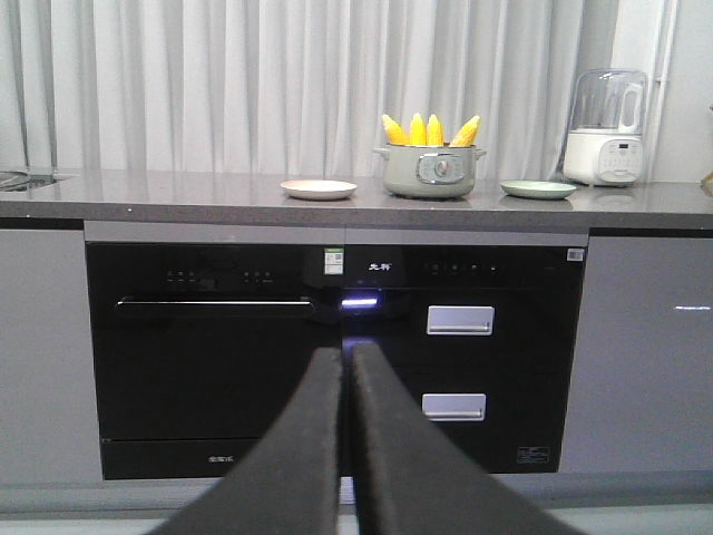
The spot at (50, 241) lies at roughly 1.218 m from the camera.
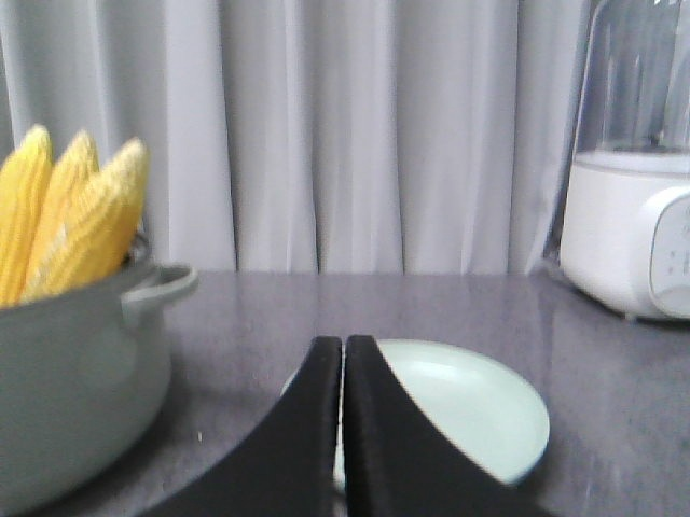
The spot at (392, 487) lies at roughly 0.064 m from the camera.
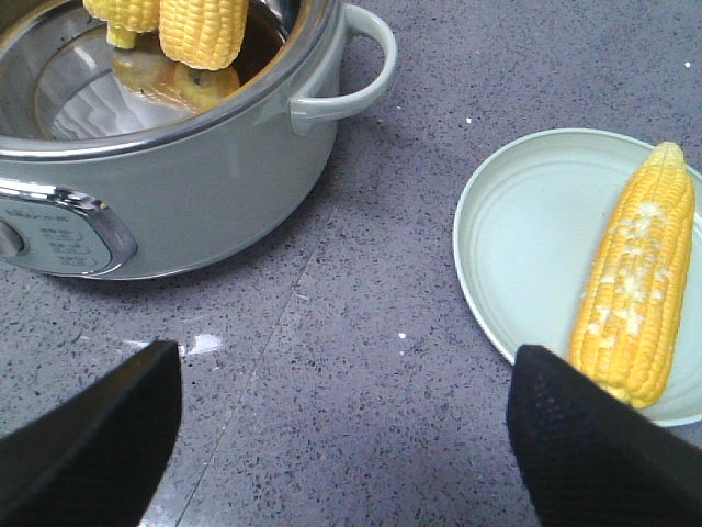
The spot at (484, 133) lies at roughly 0.412 m from the camera.
